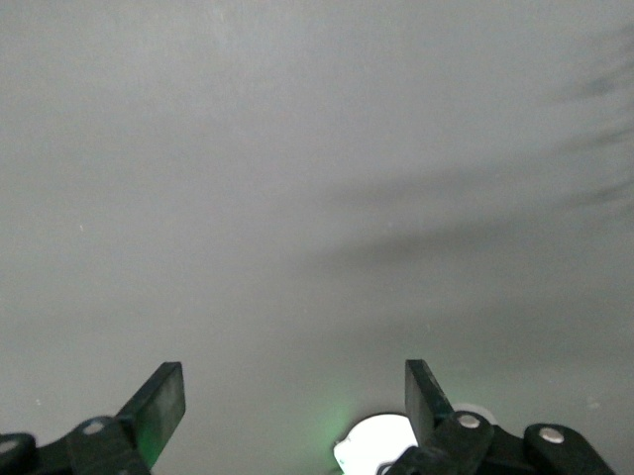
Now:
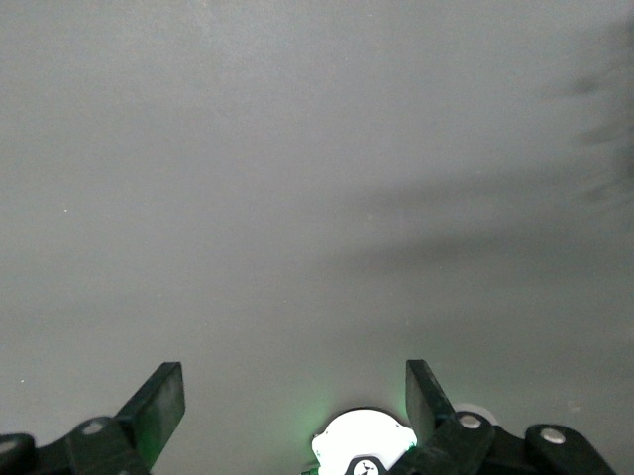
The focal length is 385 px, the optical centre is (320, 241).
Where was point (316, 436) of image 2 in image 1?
[338, 443]
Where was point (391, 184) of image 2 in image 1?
[411, 190]
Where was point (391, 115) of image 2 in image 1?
[410, 121]
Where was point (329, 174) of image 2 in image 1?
[349, 182]
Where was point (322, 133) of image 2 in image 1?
[341, 141]
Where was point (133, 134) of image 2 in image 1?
[150, 148]
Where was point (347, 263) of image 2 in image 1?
[367, 270]
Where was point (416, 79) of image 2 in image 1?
[434, 86]
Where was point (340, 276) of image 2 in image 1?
[361, 283]
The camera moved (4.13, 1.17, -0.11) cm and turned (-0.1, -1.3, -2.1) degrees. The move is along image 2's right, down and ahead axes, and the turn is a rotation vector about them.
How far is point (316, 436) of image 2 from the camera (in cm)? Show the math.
Same point in image 1: (338, 443)
Lens distortion: small
Without the rotation = (338, 443) rotated by (0.1, 1.3, 2.1) degrees = (339, 443)
Shift in x = 339 - 316 = 23 px
Pixels from centre = 339 - 320 = 19 px
Depth = (focal length · move right - pixels from centre · move ahead) / shift = (385 · 4.13 - 19 · (-0.11)) / 23 = (1590.05 - (-2.09)) / 23 = 1592.14 / 23 = 69.2 cm
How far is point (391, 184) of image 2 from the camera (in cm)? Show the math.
Same point in image 1: (411, 190)
Lens distortion: small
Without the rotation = (411, 190) rotated by (0.1, 1.3, 2.1) degrees = (422, 193)
Shift in x = 422 - 391 = 31 px
Pixels from centre = 422 - 320 = 102 px
Depth = (focal length · move right - pixels from centre · move ahead) / shift = (385 · 4.13 - 102 · (-0.11)) / 31 = (1590.05 - (-11.22)) / 31 = 1601.27 / 31 = 51.7 cm
